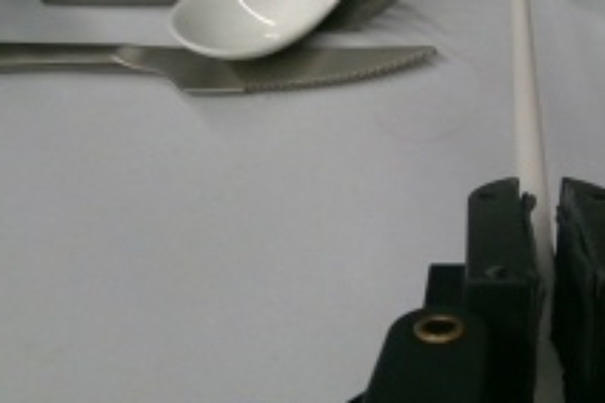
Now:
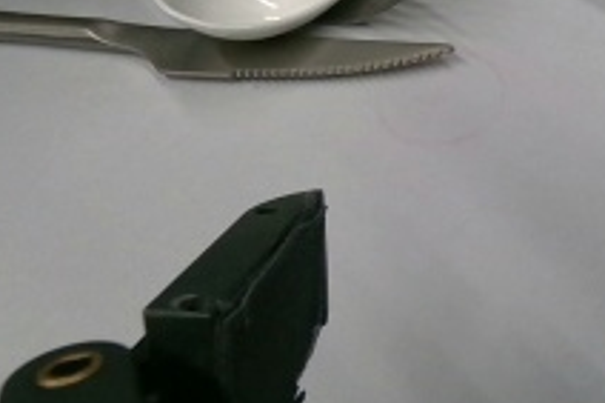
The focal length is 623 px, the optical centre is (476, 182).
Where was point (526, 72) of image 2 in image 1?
[502, 67]
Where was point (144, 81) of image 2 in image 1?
[169, 99]
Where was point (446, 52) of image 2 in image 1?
[430, 54]
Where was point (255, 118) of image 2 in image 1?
[269, 128]
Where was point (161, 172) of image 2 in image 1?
[196, 184]
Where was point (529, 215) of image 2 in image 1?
hidden
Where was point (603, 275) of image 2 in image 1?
hidden
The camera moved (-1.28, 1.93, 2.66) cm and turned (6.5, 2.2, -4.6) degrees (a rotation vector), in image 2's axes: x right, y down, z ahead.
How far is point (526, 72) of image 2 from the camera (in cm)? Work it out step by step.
Match in image 1: (502, 67)
Lens distortion: small
Corrected for the turn = (502, 67) rotated by (-6.5, -2.2, 4.6) degrees = (484, 140)
Disparity in y = 140 - 72 = 68 px
Pixels from centre = 140 - 182 = -42 px
Depth = (focal length · move down - pixels from centre · move ahead) / disparity = (623 · 1.93 - (-42) · 2.66) / 68 = (1202.39 - (-111.72)) / 68 = 1314.11 / 68 = 19.3 cm
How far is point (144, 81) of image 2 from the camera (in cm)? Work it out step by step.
Match in image 1: (169, 99)
Lens distortion: small
Corrected for the turn = (169, 99) rotated by (-6.5, -2.2, 4.6) degrees = (147, 144)
Disparity in y = 144 - 81 = 63 px
Pixels from centre = 144 - 182 = -38 px
Depth = (focal length · move down - pixels from centre · move ahead) / disparity = (623 · 1.93 - (-38) · 2.66) / 63 = (1202.39 - (-101.08)) / 63 = 1303.47 / 63 = 20.7 cm
